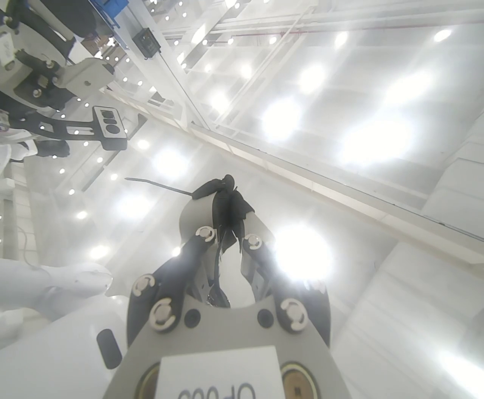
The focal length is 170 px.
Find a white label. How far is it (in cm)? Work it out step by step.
Location: (219, 370)
Edges: (158, 372), (280, 372)
Span in pixels = 280 − 158 = 122 px
Physical span ≈ 3.6 cm
Depth = focal length × physical span ÷ span in pixels = 170 × 3.6 ÷ 122 = 5.0 cm
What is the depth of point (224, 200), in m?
0.134
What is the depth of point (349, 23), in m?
3.422
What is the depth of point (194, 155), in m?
4.461
